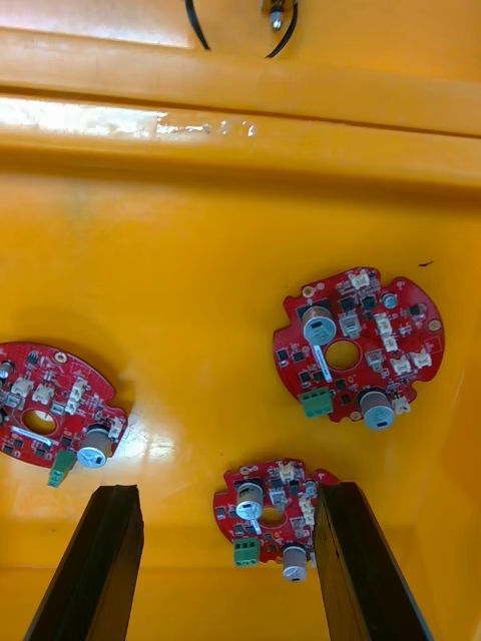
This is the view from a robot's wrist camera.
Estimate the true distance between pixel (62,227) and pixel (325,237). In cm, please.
13.2 cm.
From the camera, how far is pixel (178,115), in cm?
12.3 cm.
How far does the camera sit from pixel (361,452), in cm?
25.2 cm.
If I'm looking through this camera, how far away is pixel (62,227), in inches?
7.7 in.
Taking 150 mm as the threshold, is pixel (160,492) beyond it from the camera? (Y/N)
Y.
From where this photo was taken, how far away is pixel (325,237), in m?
0.203 m.
